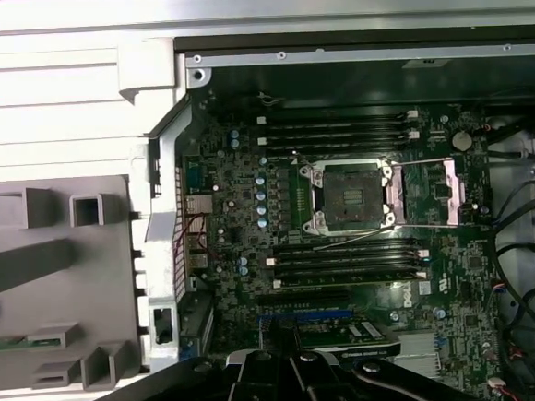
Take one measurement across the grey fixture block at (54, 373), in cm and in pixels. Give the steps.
Real size ≈ 2.3 cm
Edge pixels: (54, 362), (56, 387)
Apparent size = √((56 - 54)² + (387 - 362)²) = 25 px
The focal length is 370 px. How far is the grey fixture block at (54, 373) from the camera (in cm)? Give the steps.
Distance = focal length × real size / apparent size = 370 × 2.3 / 25 = 34.0 cm
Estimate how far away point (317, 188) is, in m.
0.363
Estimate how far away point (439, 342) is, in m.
0.359
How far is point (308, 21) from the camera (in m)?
0.385
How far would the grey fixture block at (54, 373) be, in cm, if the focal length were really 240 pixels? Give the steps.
Distance = focal length × real size / apparent size = 240 × 2.3 / 25 = 22.1 cm
